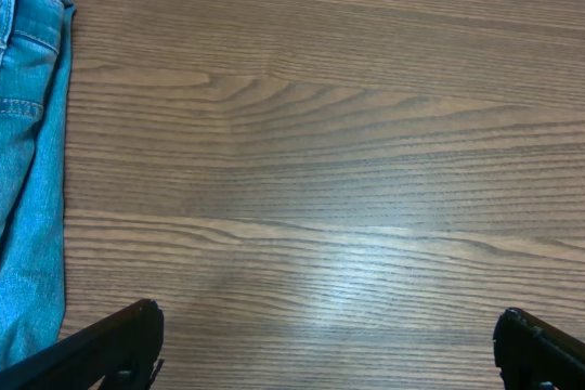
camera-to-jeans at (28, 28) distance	24.4 centimeters
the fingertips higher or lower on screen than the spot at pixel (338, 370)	higher
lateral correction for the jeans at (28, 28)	left
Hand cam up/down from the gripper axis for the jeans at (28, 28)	up
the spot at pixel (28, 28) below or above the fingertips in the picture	above
